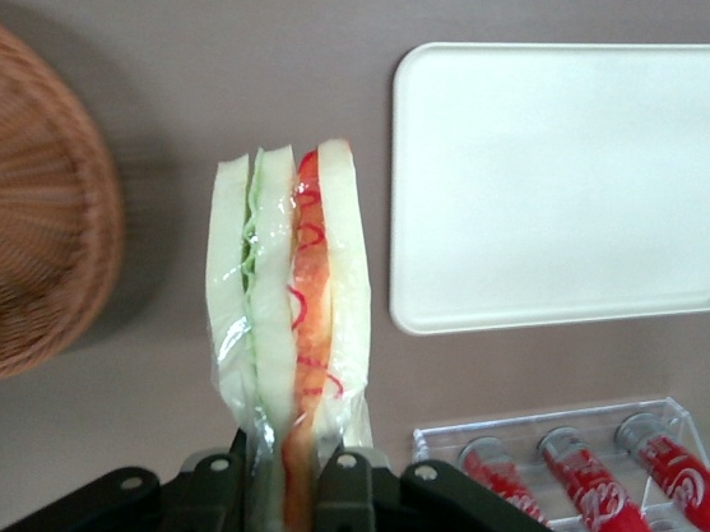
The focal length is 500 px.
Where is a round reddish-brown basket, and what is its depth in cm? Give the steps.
Location: (36, 207)
Edge pixels: (36, 56), (36, 365)
Span in the image = 365 - 56 = 309 px
True span ≈ 23.1 cm
Depth = focal length * true span / span in the image = 500 * 23.1 / 309 = 37.4 cm
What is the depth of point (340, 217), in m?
0.129
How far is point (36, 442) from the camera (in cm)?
47.1
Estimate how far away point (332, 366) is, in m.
0.124
